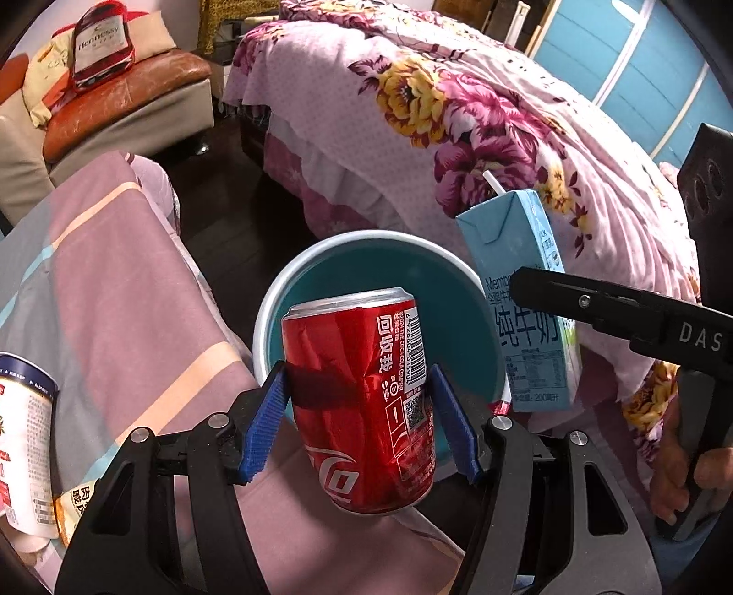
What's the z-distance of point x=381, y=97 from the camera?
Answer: 28.8 cm
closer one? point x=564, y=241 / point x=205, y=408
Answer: point x=205, y=408
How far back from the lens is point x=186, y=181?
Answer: 85.6 cm
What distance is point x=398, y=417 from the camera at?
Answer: 9.4 cm
